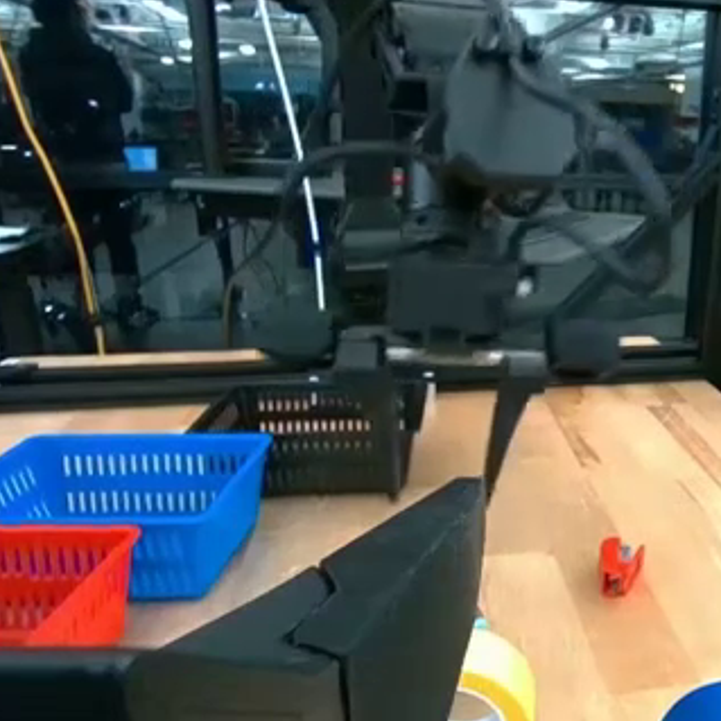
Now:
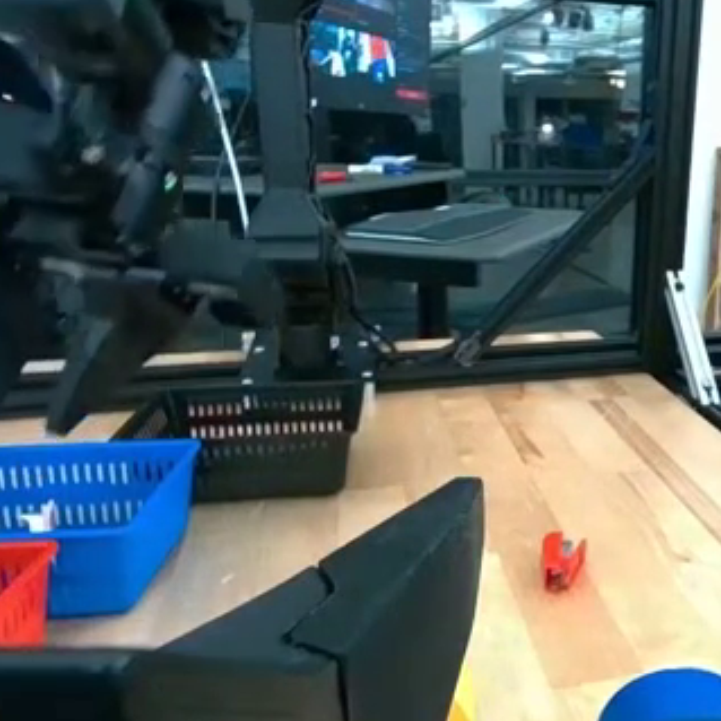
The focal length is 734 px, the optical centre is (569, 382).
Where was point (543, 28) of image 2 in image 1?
[603, 33]
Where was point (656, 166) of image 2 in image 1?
[720, 171]
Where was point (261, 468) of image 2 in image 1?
[327, 464]
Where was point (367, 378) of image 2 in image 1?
[428, 378]
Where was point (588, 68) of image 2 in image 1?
[647, 73]
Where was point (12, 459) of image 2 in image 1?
[99, 447]
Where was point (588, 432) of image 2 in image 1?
[647, 438]
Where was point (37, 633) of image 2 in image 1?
[118, 615]
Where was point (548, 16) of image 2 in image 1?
[608, 21]
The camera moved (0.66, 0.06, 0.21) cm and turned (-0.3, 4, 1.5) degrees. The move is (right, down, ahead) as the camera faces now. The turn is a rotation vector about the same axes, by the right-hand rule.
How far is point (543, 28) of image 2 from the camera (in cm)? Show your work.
Match in image 1: (603, 33)
Lens distortion: small
Corrected for the turn = (603, 33) rotated by (0.3, -4, -1.5) degrees = (543, 28)
Shift in x = 543 − 543 = 0 px, too small to triangulate
Depth ≈ 344.7 cm
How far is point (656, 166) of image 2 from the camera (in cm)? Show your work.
Match in image 1: (720, 171)
Lens distortion: small
Corrected for the turn = (720, 171) rotated by (0.3, -4, -1.5) degrees = (662, 166)
Shift in x = 662 − 656 = 6 px, too small to triangulate
Depth ≈ 73.6 cm
